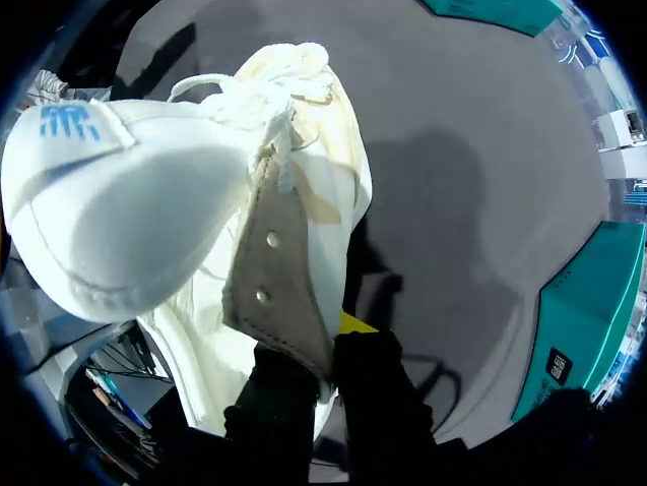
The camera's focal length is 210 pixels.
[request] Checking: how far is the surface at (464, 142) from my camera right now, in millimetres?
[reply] roughly 167 millimetres
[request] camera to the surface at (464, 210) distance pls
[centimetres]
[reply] roughly 17.7 centimetres
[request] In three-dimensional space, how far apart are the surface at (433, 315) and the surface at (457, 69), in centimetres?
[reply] roughly 28.3 centimetres
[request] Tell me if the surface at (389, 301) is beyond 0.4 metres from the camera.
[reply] no
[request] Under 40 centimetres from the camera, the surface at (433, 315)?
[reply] yes
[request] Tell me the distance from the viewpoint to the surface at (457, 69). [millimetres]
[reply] roughly 152 millimetres
